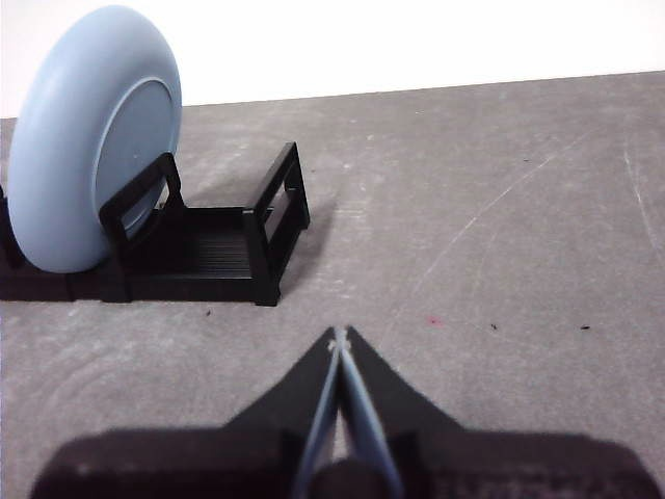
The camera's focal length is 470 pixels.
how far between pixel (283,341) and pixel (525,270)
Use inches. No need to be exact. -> 7 inches
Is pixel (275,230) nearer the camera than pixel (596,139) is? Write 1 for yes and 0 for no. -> 1
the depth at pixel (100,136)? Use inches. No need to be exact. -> 11 inches
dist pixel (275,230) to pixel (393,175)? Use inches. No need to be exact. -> 7 inches
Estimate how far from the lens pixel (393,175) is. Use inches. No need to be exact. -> 19 inches
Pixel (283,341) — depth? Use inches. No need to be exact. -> 12 inches
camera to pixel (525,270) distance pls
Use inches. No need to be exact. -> 13 inches
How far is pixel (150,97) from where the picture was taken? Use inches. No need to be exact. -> 13 inches
